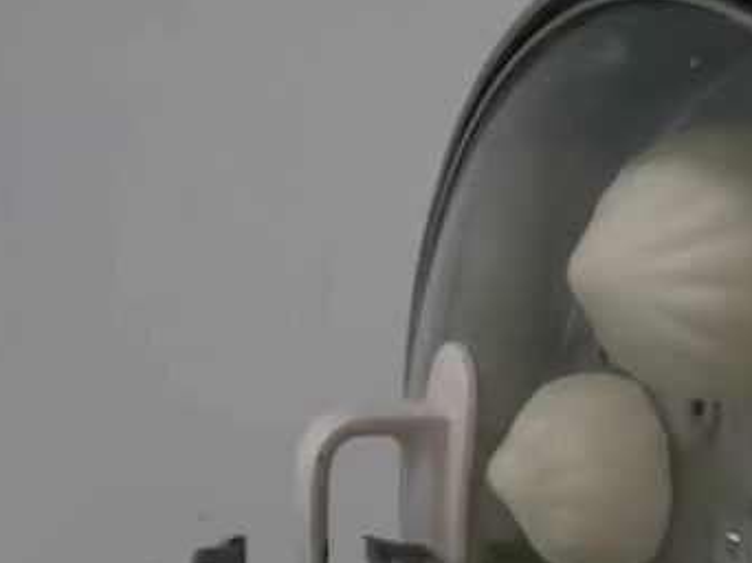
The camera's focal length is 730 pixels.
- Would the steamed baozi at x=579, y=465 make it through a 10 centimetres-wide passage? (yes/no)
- yes
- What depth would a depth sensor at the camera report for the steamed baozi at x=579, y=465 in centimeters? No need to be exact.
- about 25 centimetres
